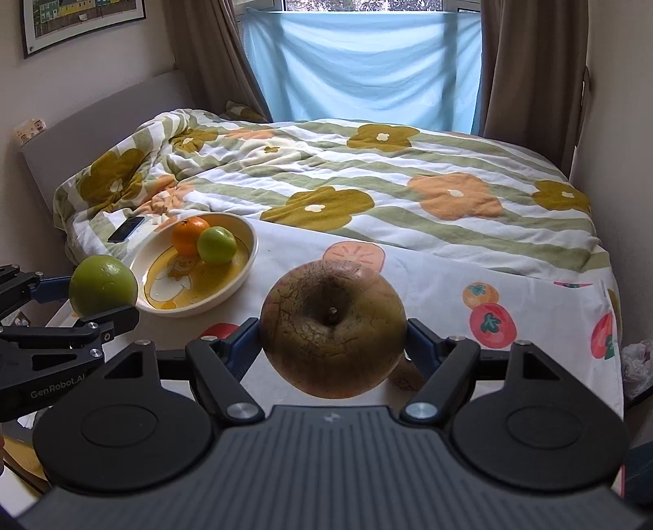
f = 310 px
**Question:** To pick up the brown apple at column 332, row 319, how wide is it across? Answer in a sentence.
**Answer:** The span of the brown apple at column 332, row 319 from edge to edge is 2.4 in.

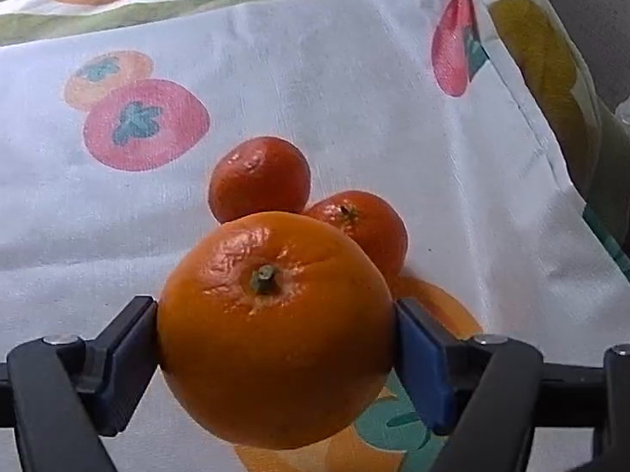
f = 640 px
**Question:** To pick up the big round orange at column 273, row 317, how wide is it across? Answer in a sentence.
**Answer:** The span of the big round orange at column 273, row 317 from edge to edge is 1.9 in.

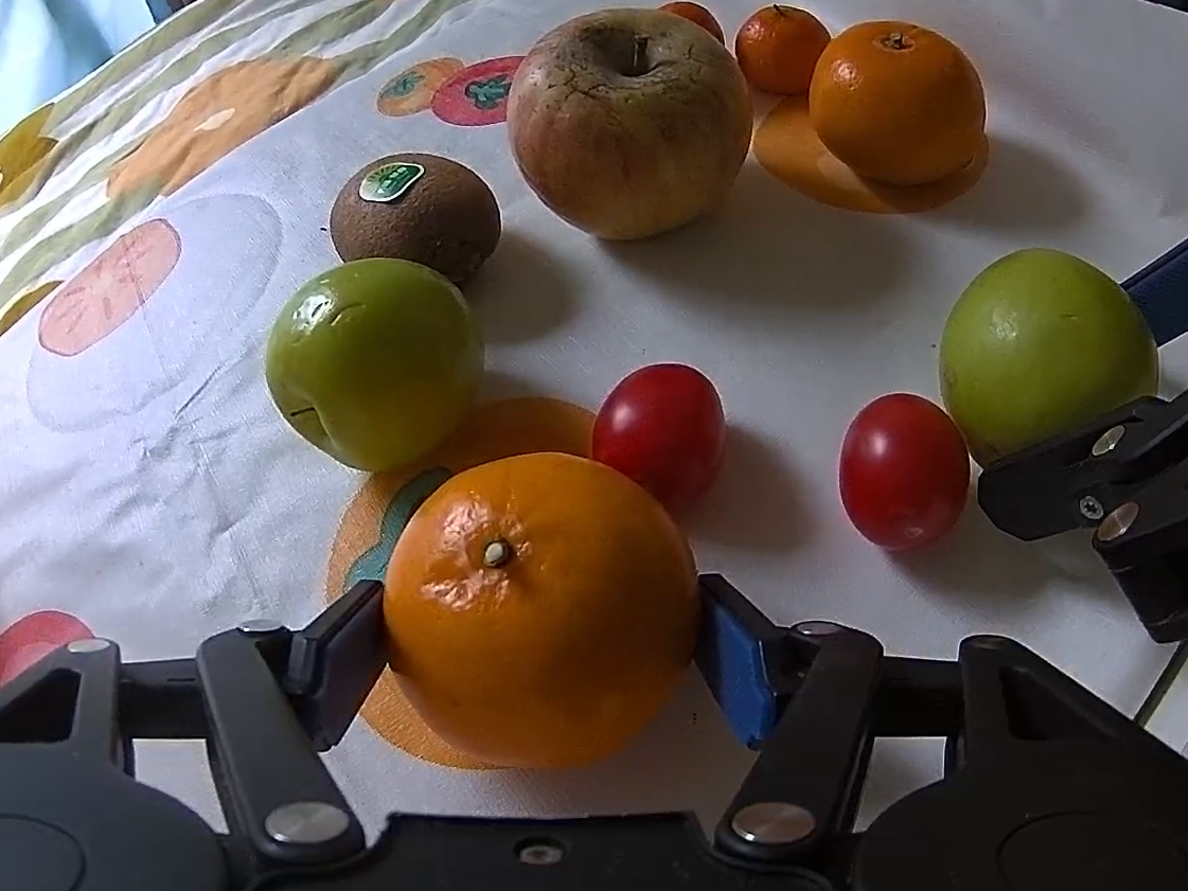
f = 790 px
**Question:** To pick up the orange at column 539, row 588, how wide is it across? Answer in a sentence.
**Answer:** The span of the orange at column 539, row 588 from edge to edge is 2.1 in.

